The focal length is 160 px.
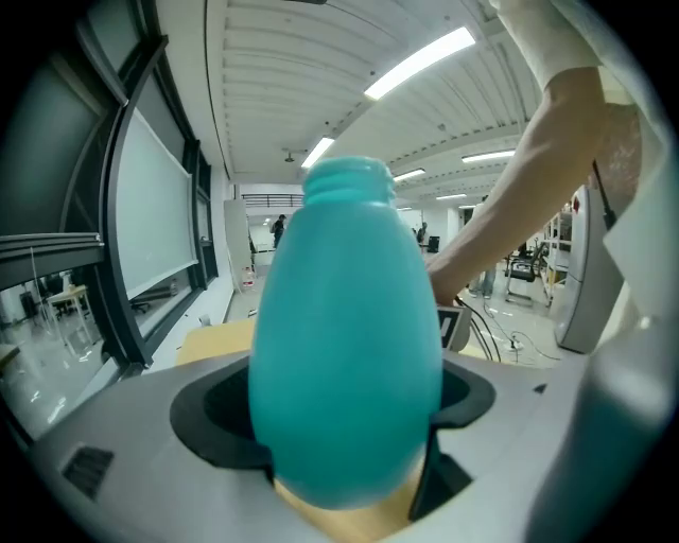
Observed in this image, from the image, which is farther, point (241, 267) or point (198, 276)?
point (241, 267)

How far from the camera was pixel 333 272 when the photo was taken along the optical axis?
5.4 centimetres

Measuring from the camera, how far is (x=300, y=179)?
14.044 feet

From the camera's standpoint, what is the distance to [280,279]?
0.183 feet

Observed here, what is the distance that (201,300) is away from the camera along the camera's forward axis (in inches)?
63.71

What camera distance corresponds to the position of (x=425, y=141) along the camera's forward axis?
249.3 cm

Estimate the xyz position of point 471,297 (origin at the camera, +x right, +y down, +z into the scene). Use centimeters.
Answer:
(225.5, 44.3, 223.8)

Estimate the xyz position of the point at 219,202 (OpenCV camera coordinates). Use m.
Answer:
(-2.294, -1.338, 2.518)

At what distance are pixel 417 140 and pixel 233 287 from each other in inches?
187.21

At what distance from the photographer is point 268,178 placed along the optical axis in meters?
3.877

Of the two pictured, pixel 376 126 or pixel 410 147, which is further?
pixel 410 147

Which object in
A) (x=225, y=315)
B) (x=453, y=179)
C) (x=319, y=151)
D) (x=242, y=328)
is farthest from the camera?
(x=453, y=179)

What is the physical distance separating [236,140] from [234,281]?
2.692 m

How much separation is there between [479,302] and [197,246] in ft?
14.067

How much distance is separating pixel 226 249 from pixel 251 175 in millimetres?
2363

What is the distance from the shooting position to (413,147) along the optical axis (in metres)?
2.802

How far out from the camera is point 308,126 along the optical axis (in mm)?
2136
